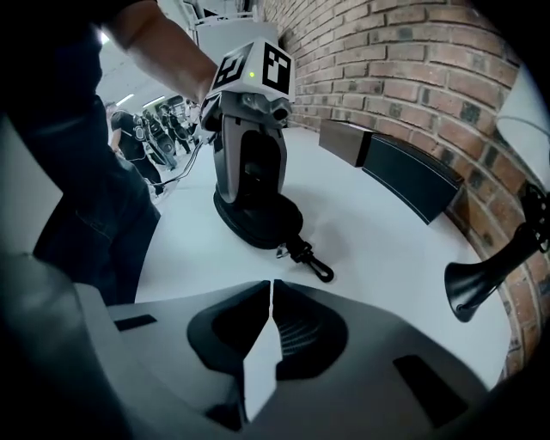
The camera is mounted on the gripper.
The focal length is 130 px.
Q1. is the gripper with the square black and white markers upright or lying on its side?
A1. upright

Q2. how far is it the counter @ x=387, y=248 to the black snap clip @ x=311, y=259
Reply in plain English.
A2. Just about 11.0 cm.

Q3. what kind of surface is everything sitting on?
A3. a smooth white tabletop

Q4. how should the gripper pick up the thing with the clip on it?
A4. gently, keeping the clip and strap clear of the jaws

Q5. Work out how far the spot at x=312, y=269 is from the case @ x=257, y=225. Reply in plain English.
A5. That's roughly 7.8 cm.

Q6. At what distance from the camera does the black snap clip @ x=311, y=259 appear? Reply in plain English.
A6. Its depth is about 13.8 cm.

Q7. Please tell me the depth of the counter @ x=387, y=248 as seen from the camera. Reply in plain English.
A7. 13.9 cm.

